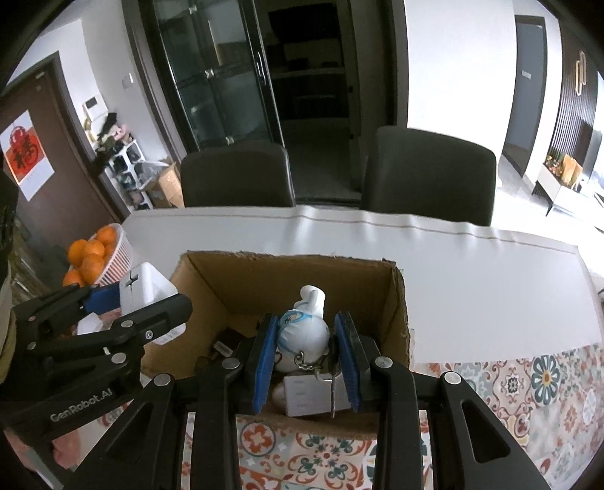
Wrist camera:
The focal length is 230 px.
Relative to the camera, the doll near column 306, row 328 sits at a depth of 10 cm.
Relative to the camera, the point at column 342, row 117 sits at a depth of 257 cm.
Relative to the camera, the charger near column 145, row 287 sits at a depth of 12 cm.
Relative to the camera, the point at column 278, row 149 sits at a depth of 49 cm.
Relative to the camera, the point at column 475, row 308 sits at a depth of 30 cm.
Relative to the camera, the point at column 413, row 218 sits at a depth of 44 cm.
